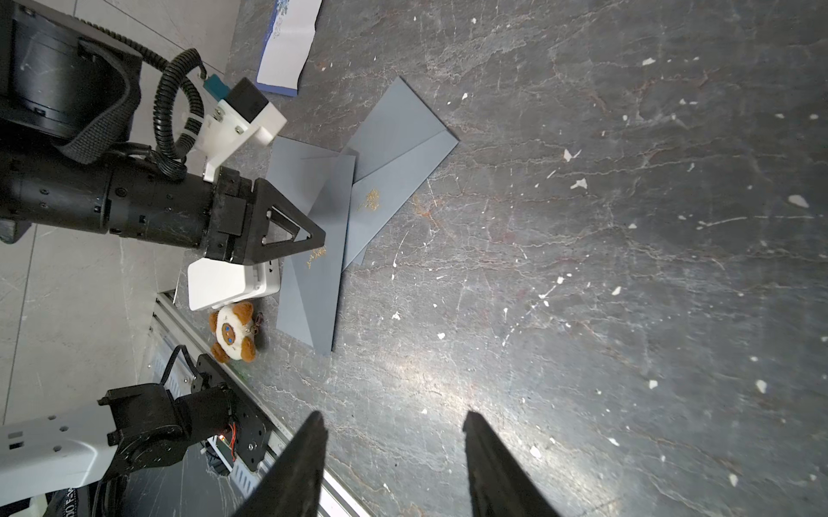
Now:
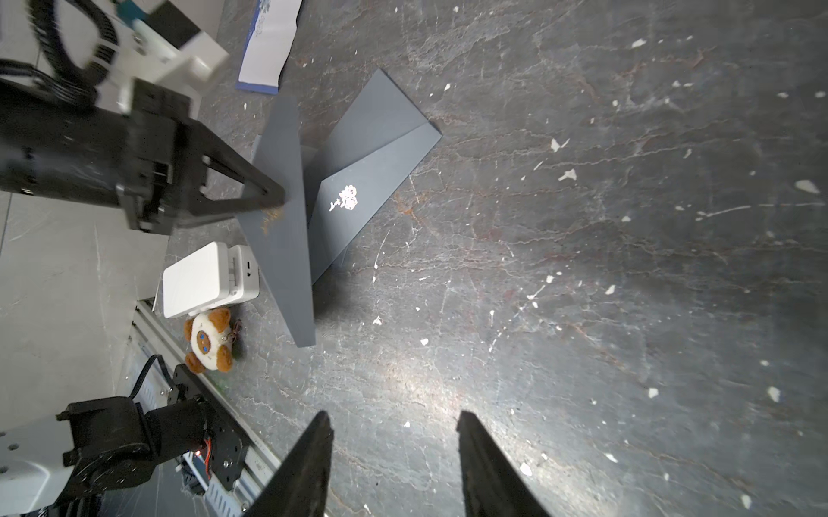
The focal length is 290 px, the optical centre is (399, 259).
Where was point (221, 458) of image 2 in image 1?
[245, 441]
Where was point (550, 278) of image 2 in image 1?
[561, 279]
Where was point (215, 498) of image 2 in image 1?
[240, 478]
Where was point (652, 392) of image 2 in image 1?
[652, 383]
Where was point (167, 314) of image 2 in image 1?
[193, 307]
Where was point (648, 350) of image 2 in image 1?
[649, 346]
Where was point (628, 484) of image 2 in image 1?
[628, 464]
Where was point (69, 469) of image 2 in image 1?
[113, 448]
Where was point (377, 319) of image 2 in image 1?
[395, 315]
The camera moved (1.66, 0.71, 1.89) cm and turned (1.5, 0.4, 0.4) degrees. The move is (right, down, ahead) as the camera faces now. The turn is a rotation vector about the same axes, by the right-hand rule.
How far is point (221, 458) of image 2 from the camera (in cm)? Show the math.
In image 1: (245, 441)
Lens distortion: small, but non-square pixels can throw off triangulation
Estimated depth: about 37.7 cm
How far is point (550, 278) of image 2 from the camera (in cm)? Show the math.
In image 1: (561, 279)
Lens distortion: small
With the camera's turn undone = (561, 279) rotated by (-1.5, -0.4, -0.4) degrees = (559, 285)
Disparity in x = 559 - 550 = 9 px, too small to triangulate
Estimated depth: about 21.3 cm
